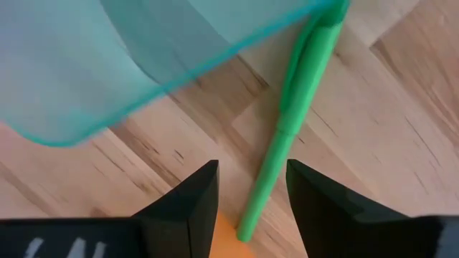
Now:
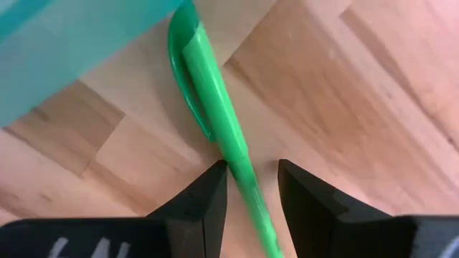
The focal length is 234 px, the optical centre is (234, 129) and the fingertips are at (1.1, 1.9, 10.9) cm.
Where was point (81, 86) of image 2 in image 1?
[238, 59]
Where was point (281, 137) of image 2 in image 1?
[409, 117]
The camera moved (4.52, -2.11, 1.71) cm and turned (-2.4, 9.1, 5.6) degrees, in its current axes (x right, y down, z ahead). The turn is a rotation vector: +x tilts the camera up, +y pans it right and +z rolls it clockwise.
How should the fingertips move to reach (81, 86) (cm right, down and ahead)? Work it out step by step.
In image 1: (238, 59)
Lens distortion: small
Without the rotation = (238, 59) rotated by (2.4, -9.1, -5.6) degrees = (193, 49)
Shift in x = 193 - 81 = 112 px
Pixels from centre = 193 - 234 = -41 px
Depth = (focal length · move right - pixels from centre · move ahead) / shift = (234 · 4.52 - (-41) · 1.71) / 112 = (1057.68 - (-70.11)) / 112 = 1127.79 / 112 = 10.1 cm
Right of the camera = (x - centre x) · depth / focal length = (81 - 234) · 10.1 / 234 = -6.6 cm
Down from the camera = (y - centre y) · depth / focal length = (86 - 129) · 10.1 / 234 = -1.9 cm
Offset = (right, down, depth) - fingertips = (-6.6, -1.9, 10.1) - (1.1, 1.9, 10.9) = (-7.7, -3.8, -0.8) cm
Is that point where the fingertips would close? no
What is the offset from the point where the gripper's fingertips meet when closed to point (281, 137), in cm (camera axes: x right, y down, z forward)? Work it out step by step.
In image 1: (409, 117)
Lens distortion: small
Without the rotation = (409, 117) rotated by (2.4, -9.1, -5.6) degrees = (355, 95)
Shift in x = 355 - 281 = 74 px
Pixels from centre = 355 - 234 = 121 px
Depth = (focal length · move right - pixels from centre · move ahead) / shift = (234 · 4.52 - 121 · 1.71) / 74 = (1057.68 - 206.91) / 74 = 850.77 / 74 = 11.5 cm
Right of the camera = (x - centre x) · depth / focal length = (281 - 234) · 11.5 / 234 = 2.3 cm
Down from the camera = (y - centre y) · depth / focal length = (137 - 129) · 11.5 / 234 = 0.4 cm
Offset = (right, down, depth) - fingertips = (2.3, 0.4, 11.5) - (1.1, 1.9, 10.9) = (1.2, -1.5, 0.6) cm
Is that point where the fingertips would close? maybe
